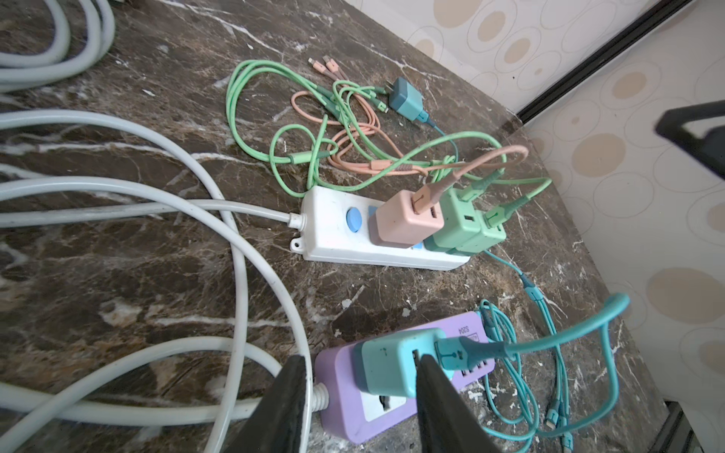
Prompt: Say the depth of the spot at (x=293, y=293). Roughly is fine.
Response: 188 millimeters

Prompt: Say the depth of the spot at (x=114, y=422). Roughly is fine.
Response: 116 millimeters

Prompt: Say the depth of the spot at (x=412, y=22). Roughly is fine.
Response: 527 millimeters

